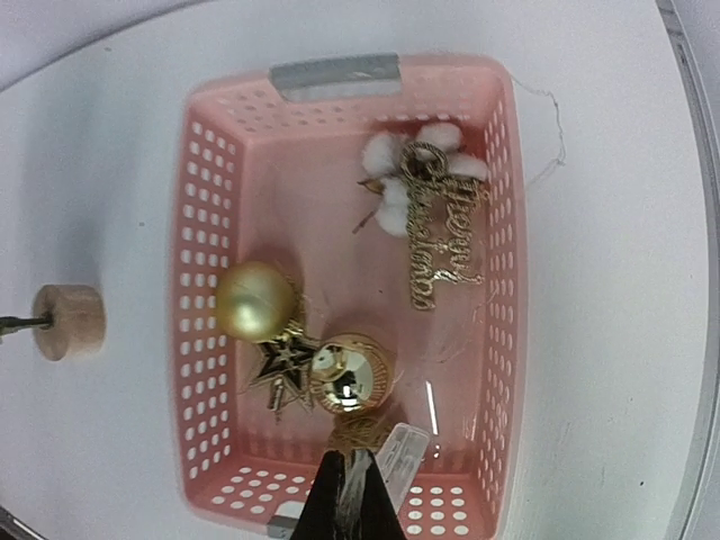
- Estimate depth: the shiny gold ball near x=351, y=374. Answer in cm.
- Its depth is about 23.5 cm.
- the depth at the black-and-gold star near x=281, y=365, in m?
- I'd say 0.285 m.
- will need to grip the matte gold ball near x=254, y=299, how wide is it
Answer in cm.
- 5.6 cm wide.
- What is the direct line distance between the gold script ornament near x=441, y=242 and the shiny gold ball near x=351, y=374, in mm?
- It's about 109 mm.
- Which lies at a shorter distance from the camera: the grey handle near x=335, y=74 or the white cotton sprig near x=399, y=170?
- The grey handle is in front.
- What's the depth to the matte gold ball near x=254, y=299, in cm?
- About 24.9 cm from the camera.
